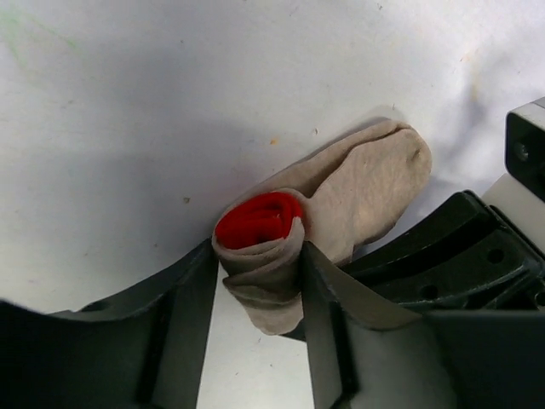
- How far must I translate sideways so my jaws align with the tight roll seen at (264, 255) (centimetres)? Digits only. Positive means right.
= 0.3
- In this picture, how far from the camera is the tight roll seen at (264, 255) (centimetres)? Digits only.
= 13.2
